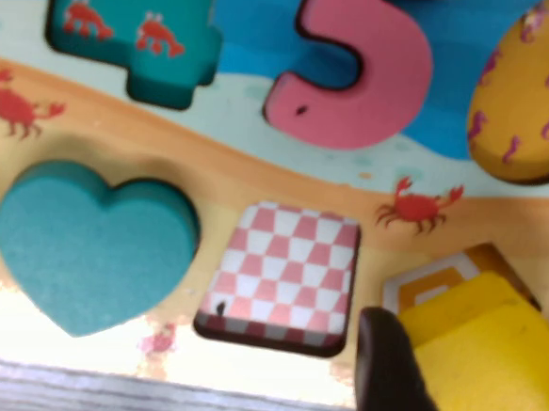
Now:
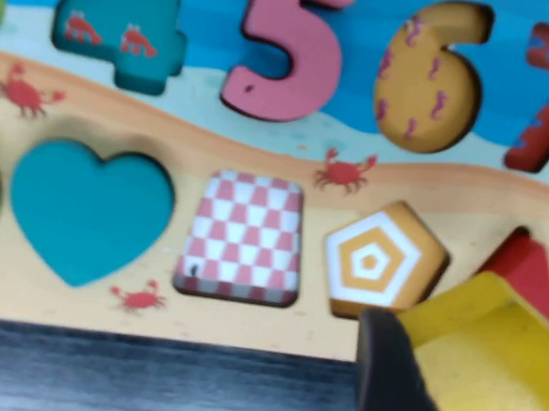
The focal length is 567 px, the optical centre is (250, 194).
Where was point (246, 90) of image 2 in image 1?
[298, 112]
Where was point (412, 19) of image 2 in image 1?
[535, 7]
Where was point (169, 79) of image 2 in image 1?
[197, 89]
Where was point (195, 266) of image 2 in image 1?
[222, 303]
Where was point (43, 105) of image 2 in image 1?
[37, 120]
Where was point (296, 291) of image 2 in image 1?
[342, 334]
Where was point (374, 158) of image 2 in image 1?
[459, 191]
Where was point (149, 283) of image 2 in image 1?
[165, 326]
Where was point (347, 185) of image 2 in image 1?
[420, 223]
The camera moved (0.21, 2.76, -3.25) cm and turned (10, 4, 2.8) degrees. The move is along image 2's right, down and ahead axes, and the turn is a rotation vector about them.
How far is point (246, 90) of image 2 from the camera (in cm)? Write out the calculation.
Same point in image 1: (298, 112)
Lens distortion: small
Corrected for the turn = (298, 112) rotated by (-10, -4, -2.8) degrees = (256, 210)
Shift in y = 210 - 90 = 120 px
Pixels from centre = 210 - 194 = 16 px
Depth = (focal length * move down - pixels from centre * move ahead) / shift = (567 * 2.76 - 16 * (-3.25)) / 120 = (1564.92 - (-52)) / 120 = 1616.92 / 120 = 13.5 cm
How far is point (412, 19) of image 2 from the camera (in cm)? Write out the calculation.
Same point in image 1: (535, 7)
Lens distortion: small
Corrected for the turn = (535, 7) rotated by (-10, -4, -2.8) degrees = (470, 104)
Shift in y = 104 - 19 = 85 px
Pixels from centre = 104 - 194 = -90 px
Depth = (focal length * move down - pixels from centre * move ahead) / shift = (567 * 2.76 - (-90) * (-3.25)) / 85 = (1564.92 - 292.5) / 85 = 1272.42 / 85 = 15.0 cm
